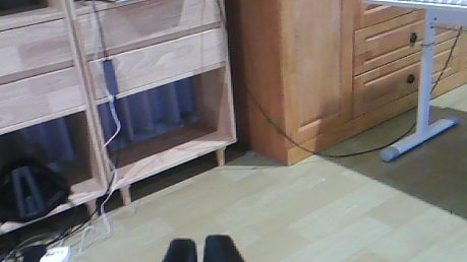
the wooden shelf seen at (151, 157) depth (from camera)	205.7cm.
